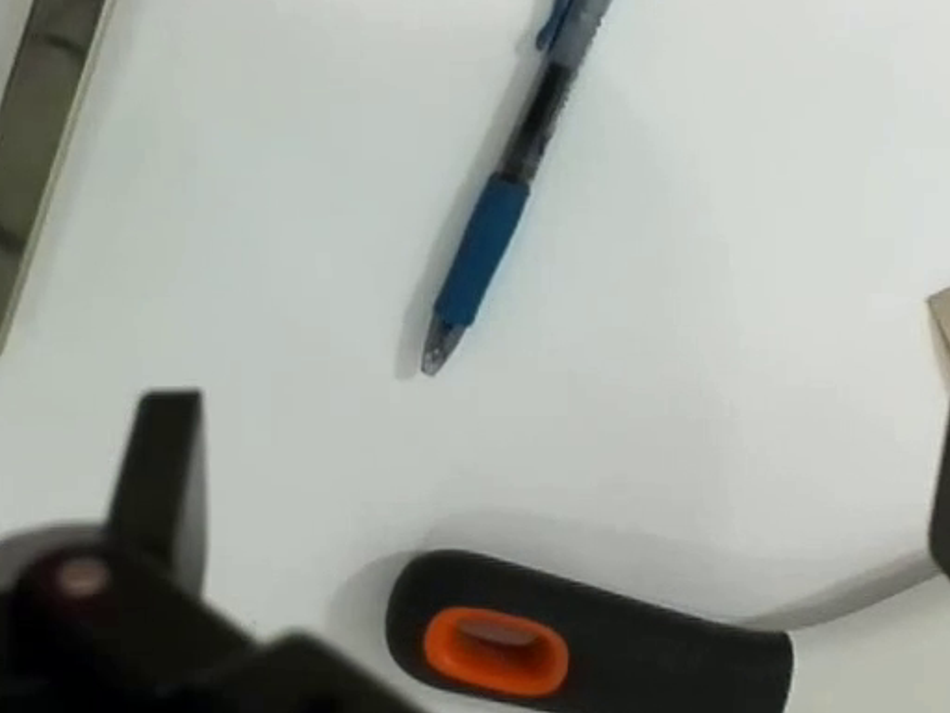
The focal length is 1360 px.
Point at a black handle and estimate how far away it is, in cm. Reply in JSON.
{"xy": [654, 654], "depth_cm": 34.3}
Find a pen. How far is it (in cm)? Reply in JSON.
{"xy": [540, 119], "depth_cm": 32.8}
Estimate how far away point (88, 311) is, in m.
0.34
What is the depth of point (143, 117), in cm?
33.5
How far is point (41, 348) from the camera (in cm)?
34.6
